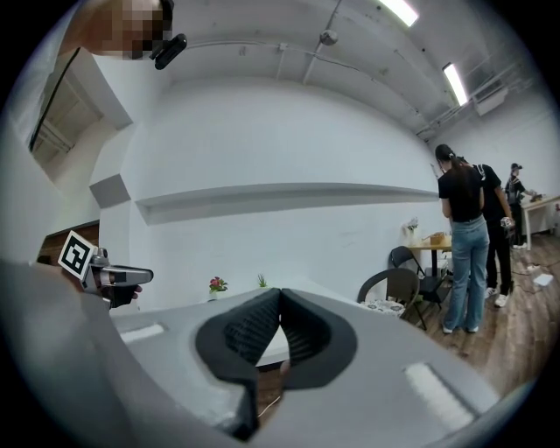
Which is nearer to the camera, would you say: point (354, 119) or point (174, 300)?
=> point (174, 300)
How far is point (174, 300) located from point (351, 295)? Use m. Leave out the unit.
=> 1.496
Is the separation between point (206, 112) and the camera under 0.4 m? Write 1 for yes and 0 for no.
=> 0
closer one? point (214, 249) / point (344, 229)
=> point (214, 249)
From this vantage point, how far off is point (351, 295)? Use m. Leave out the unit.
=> 1.063
